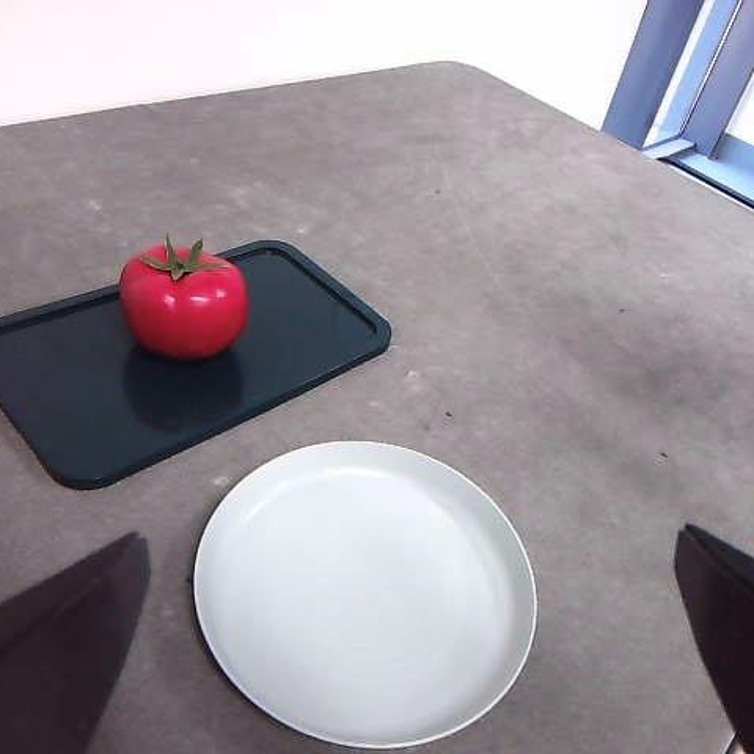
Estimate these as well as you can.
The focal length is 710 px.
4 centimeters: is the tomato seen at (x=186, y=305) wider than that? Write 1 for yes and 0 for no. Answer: 1
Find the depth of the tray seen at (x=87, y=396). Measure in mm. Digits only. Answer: 462
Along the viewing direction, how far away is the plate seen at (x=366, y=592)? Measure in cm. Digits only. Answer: 39.8
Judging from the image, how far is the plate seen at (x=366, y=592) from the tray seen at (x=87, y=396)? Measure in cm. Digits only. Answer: 22.3
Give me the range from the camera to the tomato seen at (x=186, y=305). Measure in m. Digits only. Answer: 0.466
